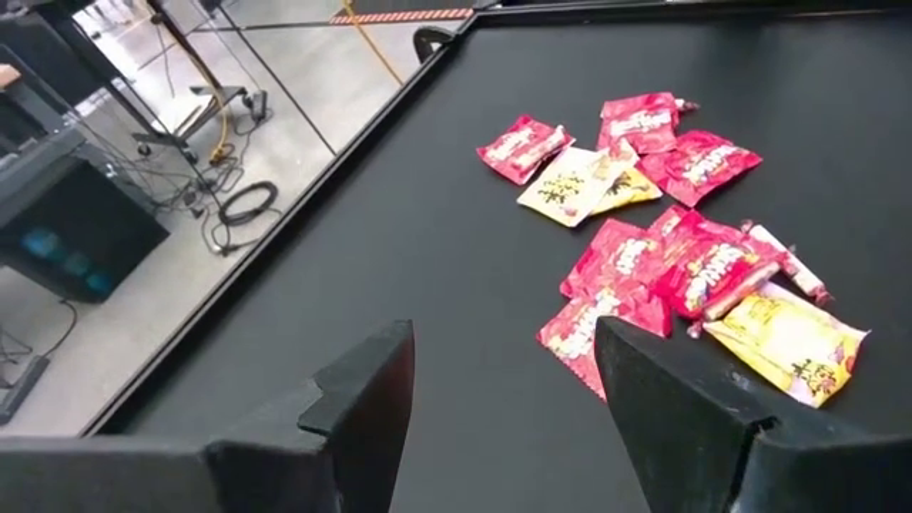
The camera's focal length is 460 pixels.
The along-axis distance from the fingertips to the yellow candy packet at (x=784, y=335) works out to 15.9 centimetres.
The sideways correction needed to align the end effector with the yellow candy packet at (x=784, y=335) is 19.4 centimetres right.
